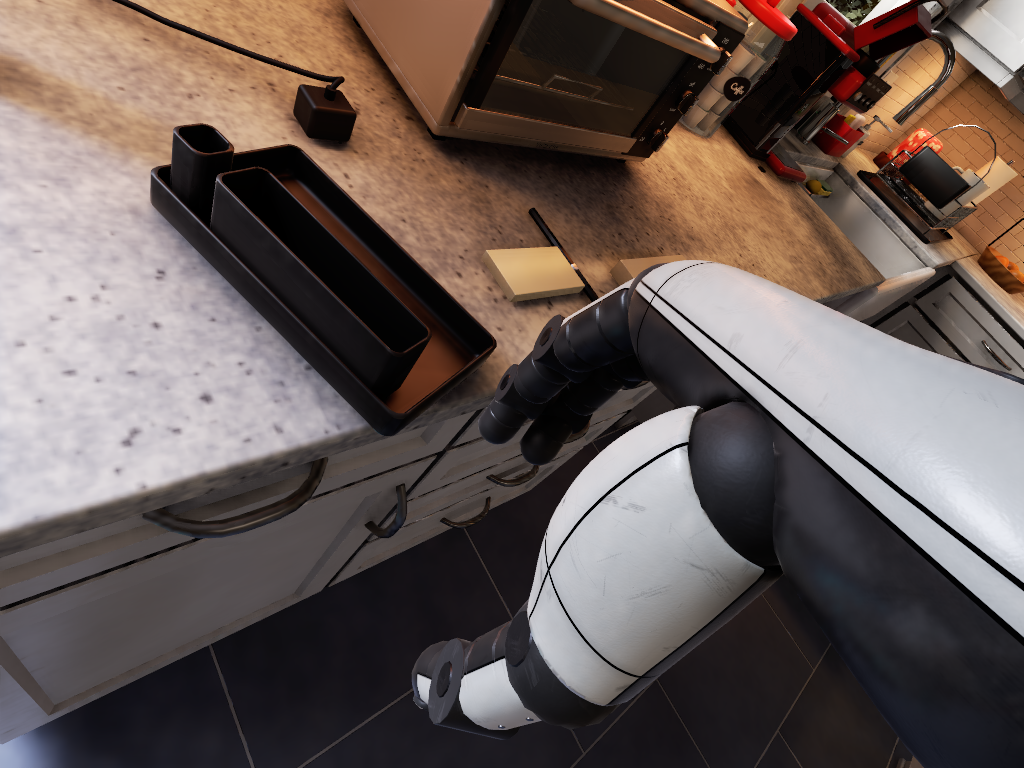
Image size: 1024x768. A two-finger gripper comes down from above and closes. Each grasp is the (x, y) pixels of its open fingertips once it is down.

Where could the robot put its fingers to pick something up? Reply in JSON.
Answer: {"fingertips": [[281, 98], [367, 126]]}

